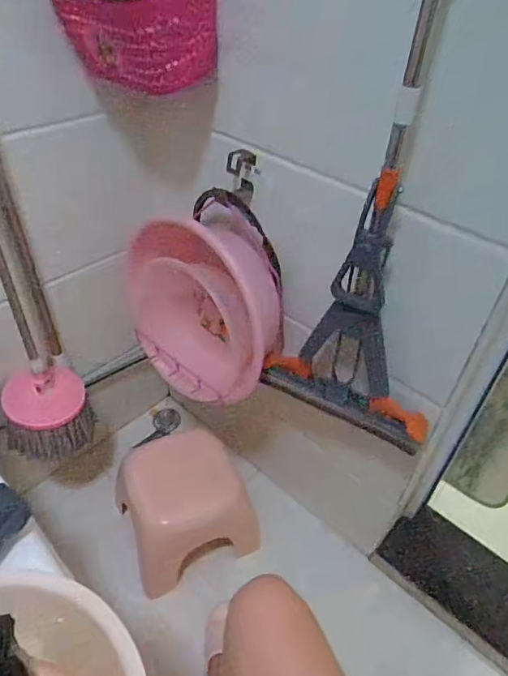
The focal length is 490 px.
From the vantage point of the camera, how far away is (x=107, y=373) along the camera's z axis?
4.086ft

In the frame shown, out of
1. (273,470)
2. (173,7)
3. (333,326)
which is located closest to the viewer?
(173,7)

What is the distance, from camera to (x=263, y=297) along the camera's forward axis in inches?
35.66

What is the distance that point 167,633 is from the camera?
3.505 ft

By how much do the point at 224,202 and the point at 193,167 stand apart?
0.924ft

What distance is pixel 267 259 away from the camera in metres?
0.886

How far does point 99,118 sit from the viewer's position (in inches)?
40.88

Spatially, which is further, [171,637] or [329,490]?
[329,490]

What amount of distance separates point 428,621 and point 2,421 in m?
1.049

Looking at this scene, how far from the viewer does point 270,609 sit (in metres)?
0.620

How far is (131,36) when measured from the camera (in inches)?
27.53

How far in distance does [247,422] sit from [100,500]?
0.398 m

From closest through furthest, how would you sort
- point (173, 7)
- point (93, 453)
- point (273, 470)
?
point (173, 7) < point (93, 453) < point (273, 470)

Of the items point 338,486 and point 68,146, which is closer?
point 68,146

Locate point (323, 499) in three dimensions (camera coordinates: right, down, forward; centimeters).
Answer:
(17.3, 40.4, 122.8)

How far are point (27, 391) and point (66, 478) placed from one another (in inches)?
9.43

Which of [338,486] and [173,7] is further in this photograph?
[338,486]

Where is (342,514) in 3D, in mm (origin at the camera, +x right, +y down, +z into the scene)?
(217, 434, 1211)

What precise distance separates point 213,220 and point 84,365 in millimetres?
547

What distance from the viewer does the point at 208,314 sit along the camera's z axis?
1048 mm

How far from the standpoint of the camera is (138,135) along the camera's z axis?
1130 mm

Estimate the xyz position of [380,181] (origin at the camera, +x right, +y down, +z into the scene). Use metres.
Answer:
(0.166, -0.205, 0.647)

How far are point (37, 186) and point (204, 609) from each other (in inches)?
39.66
